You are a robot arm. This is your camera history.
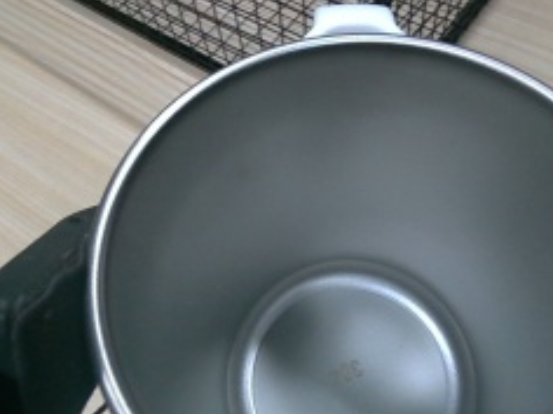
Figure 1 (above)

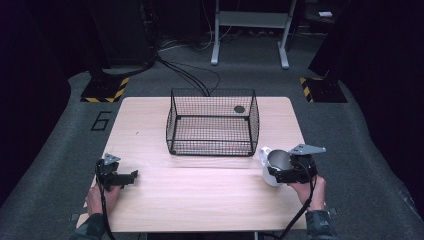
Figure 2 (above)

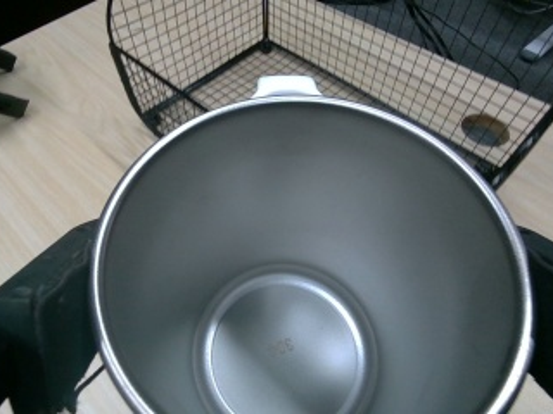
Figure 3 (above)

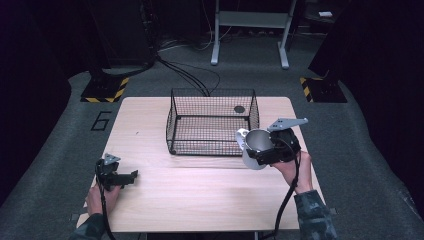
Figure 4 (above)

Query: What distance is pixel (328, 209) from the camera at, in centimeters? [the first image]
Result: About 10.0 cm
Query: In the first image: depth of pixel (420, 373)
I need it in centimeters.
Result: About 9.9 cm
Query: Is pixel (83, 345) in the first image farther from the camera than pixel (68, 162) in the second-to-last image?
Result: No
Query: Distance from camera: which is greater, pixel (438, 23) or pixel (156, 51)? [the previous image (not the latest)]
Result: Pixel (438, 23)
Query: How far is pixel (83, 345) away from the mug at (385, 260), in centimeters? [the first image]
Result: About 6.1 cm
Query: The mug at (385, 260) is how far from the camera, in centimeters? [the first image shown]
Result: About 10.7 cm
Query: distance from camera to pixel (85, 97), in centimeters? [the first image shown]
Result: About 29.1 cm
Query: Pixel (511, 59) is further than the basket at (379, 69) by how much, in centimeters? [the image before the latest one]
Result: About 106.0 cm
